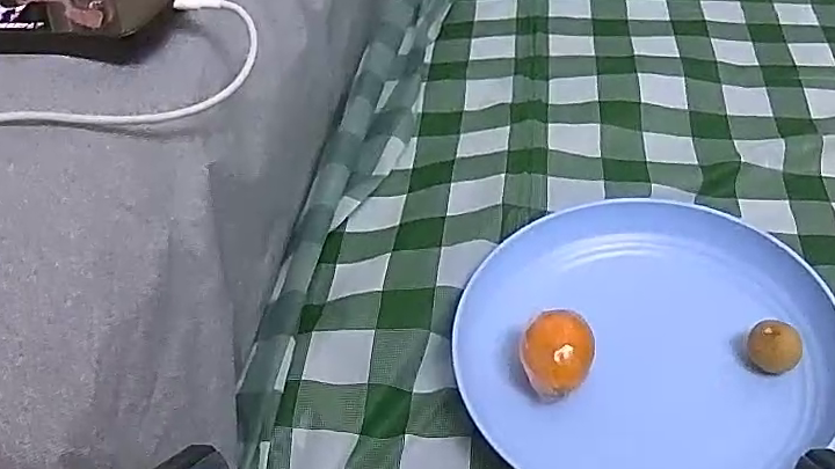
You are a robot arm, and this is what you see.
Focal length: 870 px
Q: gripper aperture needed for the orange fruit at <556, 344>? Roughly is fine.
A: ~34mm.
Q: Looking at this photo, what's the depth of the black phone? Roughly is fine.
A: ~356mm.
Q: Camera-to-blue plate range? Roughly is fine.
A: ~391mm.
